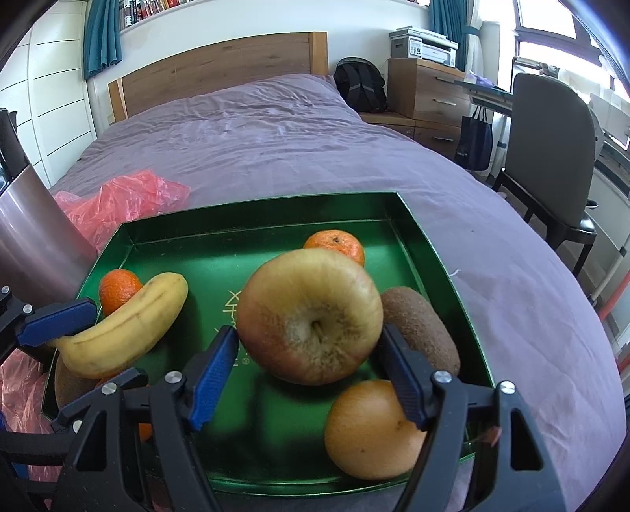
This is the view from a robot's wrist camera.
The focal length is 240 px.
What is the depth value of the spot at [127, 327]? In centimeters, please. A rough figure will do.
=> 10 cm
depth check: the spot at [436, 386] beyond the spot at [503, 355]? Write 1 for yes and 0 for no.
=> 0
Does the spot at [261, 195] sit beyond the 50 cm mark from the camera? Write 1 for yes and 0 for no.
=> 0
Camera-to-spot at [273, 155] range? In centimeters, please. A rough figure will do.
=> 38 cm
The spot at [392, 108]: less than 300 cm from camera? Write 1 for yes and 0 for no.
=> 1
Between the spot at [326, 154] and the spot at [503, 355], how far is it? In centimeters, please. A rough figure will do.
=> 37 cm
